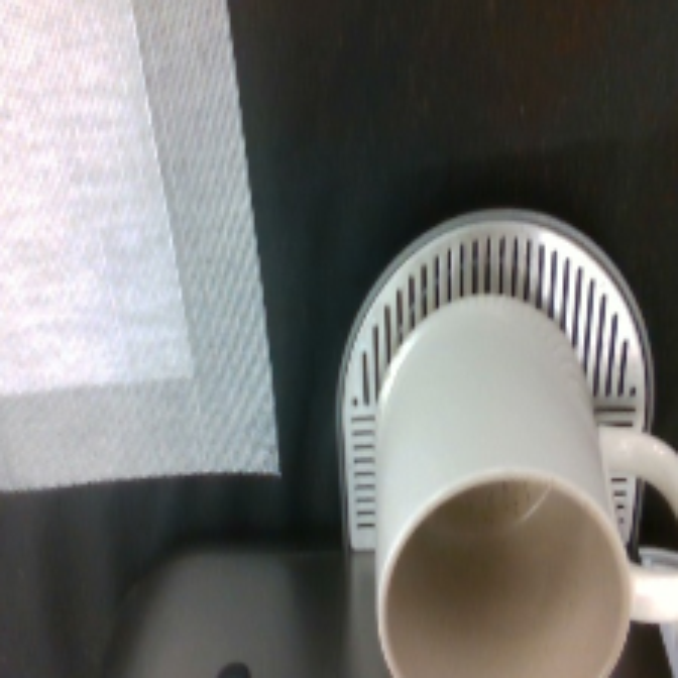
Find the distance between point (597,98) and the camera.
about 327 mm
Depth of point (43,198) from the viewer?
about 360 mm
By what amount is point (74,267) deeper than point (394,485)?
about 76 mm
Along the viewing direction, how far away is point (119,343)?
about 385 mm
